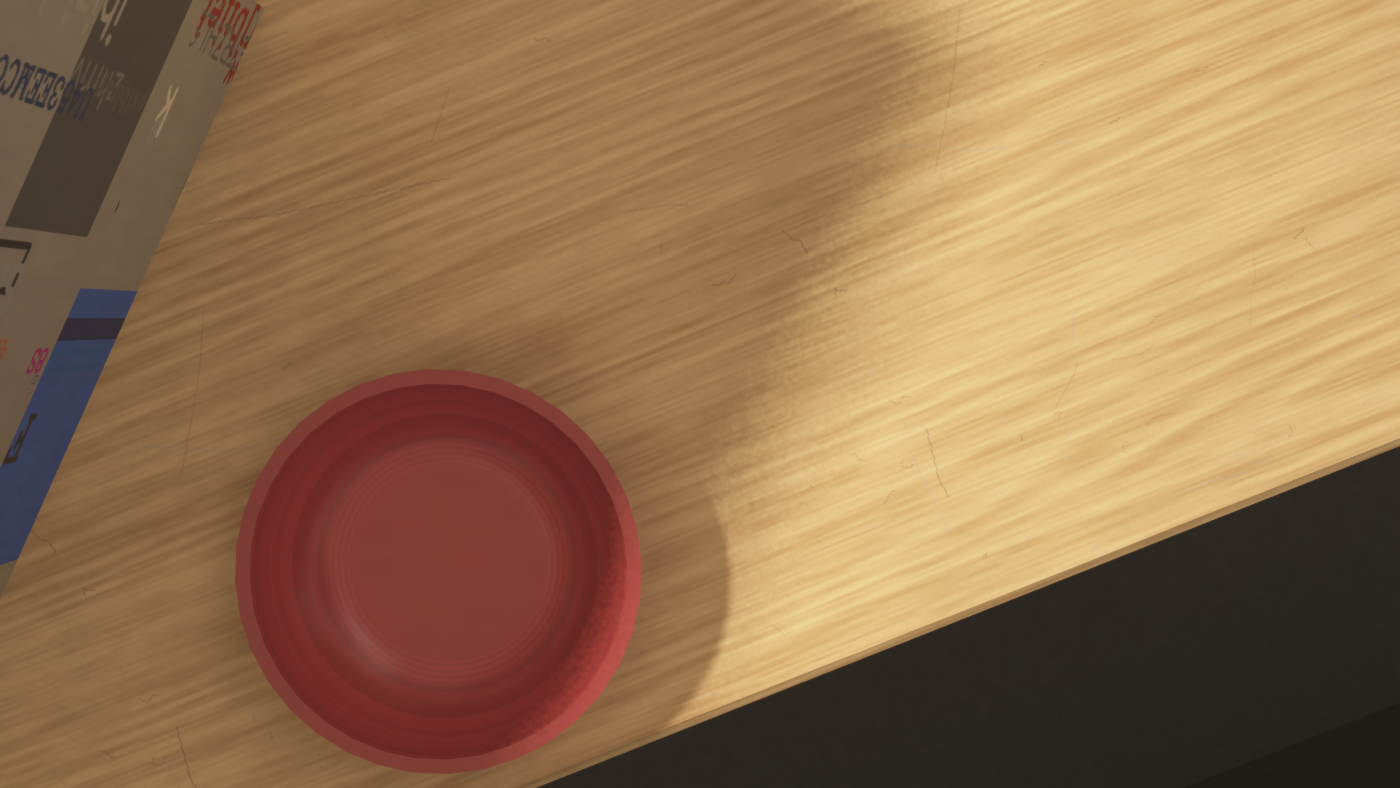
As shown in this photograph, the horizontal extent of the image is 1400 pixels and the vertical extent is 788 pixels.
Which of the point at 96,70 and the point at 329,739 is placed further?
the point at 329,739

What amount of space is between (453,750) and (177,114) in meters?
0.14

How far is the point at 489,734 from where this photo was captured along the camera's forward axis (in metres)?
0.41

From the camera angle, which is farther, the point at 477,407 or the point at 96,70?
the point at 477,407

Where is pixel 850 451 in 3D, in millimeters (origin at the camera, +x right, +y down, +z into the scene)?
(32, 12, 425)

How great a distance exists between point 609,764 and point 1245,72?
0.69 meters

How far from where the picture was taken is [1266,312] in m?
0.42

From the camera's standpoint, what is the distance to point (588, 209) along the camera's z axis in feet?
1.39

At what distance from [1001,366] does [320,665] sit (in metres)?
0.16

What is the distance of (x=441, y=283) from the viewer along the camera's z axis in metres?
0.42

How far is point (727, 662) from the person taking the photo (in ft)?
1.40

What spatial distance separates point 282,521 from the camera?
0.41 m

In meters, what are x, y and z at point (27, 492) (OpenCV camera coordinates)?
(-0.139, 0.020, 0.411)

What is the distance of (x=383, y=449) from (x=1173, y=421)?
0.552 ft

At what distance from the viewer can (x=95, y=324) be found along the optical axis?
15.93 inches

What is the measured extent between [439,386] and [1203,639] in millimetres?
722

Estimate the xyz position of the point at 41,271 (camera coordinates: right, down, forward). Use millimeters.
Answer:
(-119, -22, 358)

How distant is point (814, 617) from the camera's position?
42.7 centimetres

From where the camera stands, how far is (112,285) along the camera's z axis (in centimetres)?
40.4

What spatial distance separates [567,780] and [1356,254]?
69.5cm
